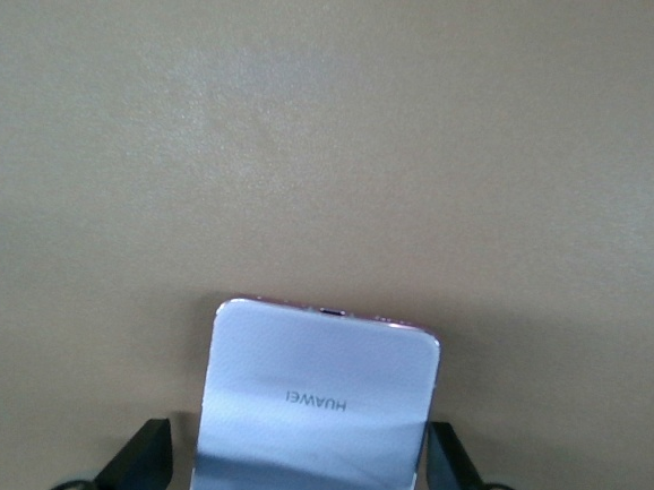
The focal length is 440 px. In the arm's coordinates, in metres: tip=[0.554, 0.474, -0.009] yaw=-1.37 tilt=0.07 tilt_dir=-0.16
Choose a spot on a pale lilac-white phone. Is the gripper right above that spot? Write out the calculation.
Pale lilac-white phone: pixel (318, 395)
Going straight down, the gripper lands at: (303, 432)
Error right in the picture ≈ 0.007 m
Error up in the picture ≈ 0.022 m
Picture right, in the arm's axes = (cos(yaw), sin(yaw)) = (cos(-1.37), sin(-1.37)) = (0.199, -0.980)
Picture up, in the arm's axes = (-sin(yaw), cos(yaw)) = (0.980, 0.199)
Move = error right × picture right + error up × picture up = 0.007 × (0.199, -0.980) + 0.022 × (0.980, 0.199) = (0.023, -0.002) m
Target = tip + move = (0.554, 0.474) + (0.023, -0.002) = (0.577, 0.472) m
Length of the move = √(0.023² + (-0.002)²) = 0.023 m
Lined up (within 0.02 m)? 0.023 ≥ 0.02, so no
